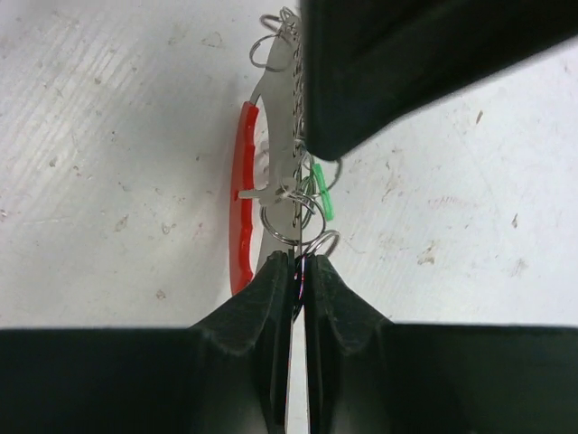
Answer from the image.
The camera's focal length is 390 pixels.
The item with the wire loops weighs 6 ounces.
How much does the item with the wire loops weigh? 6 ounces
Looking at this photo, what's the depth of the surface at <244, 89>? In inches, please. 9.7
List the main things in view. black gripper parts, grey item with wire loops, curved red piece, small green piece, pale marked surface
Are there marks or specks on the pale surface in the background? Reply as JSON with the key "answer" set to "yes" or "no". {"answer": "yes"}
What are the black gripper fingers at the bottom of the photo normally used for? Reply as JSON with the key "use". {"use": "grasping and holding objects"}
